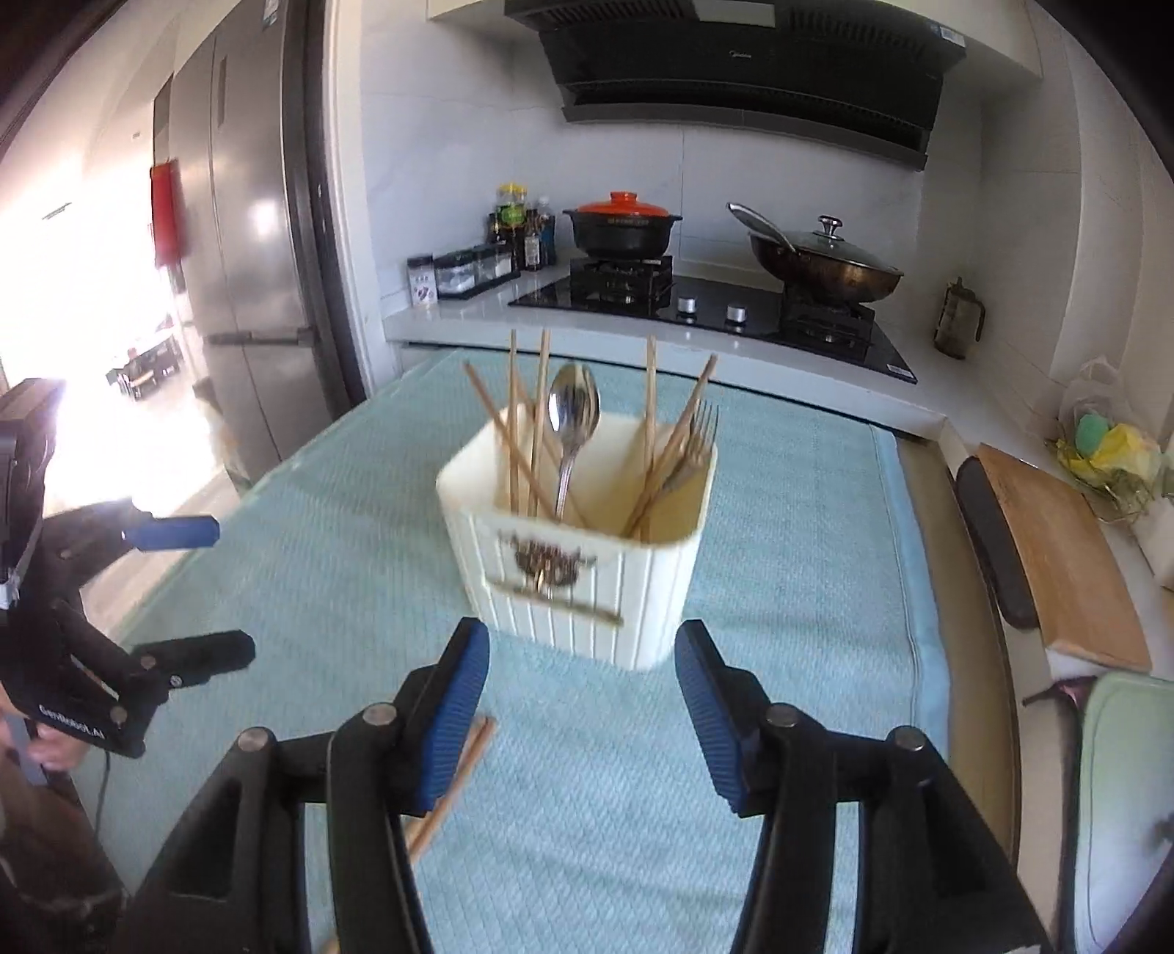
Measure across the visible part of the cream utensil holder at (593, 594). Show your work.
Physical size ≈ 15.0 cm
Opposite edges: (439, 496), (695, 558)
Size in pixels = sqrt((695 - 439)^2 + (558 - 496)^2) = 263 px
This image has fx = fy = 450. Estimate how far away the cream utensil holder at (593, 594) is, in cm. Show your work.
Depth = focal length * physical size / size in pixels = 450 * 15.0 / 263 = 25.7 cm
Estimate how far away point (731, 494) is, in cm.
45.0
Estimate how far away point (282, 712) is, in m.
0.262
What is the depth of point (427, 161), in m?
0.728
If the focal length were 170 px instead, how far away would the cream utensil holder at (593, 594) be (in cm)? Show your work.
Depth = focal length * physical size / size in pixels = 170 * 15.0 / 263 = 9.7 cm
